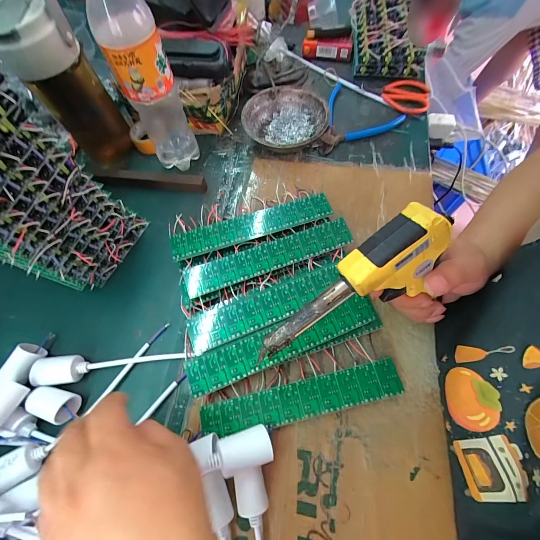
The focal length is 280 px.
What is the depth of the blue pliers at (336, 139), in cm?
46.1
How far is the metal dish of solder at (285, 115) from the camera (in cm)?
43.5
